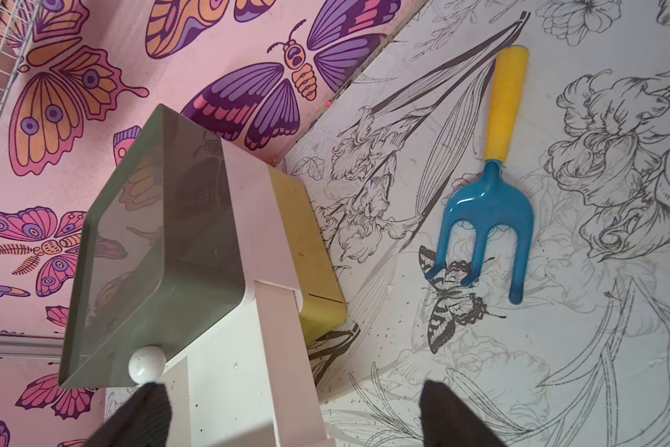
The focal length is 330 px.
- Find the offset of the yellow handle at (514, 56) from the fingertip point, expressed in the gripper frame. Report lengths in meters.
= 0.196 right, 0.074 up, 0.262 forward
